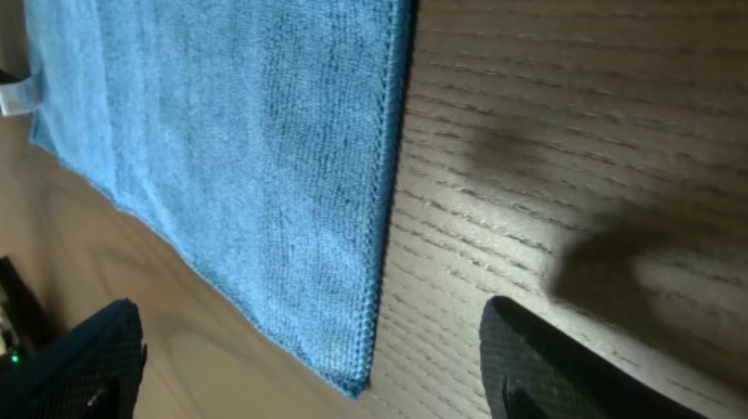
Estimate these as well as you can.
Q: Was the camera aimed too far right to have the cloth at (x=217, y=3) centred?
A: yes
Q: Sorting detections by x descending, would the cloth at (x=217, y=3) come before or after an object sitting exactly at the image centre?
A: after
